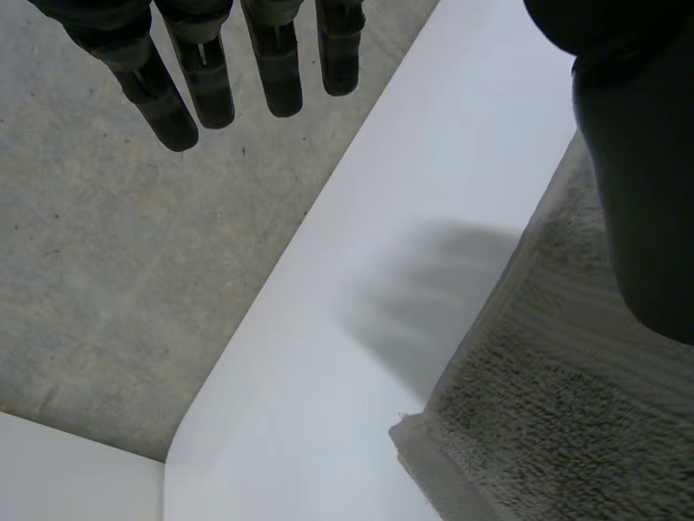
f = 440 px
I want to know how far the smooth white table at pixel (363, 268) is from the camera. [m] Roughly 0.35 m.
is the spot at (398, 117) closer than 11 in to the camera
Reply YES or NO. NO.
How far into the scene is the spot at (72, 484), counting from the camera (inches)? Roughly 16 in.
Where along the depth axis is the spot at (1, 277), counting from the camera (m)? Roughly 0.44 m.
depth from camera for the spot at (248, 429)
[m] Roughly 0.36 m.
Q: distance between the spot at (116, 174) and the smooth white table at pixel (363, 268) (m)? Roughly 0.29 m.
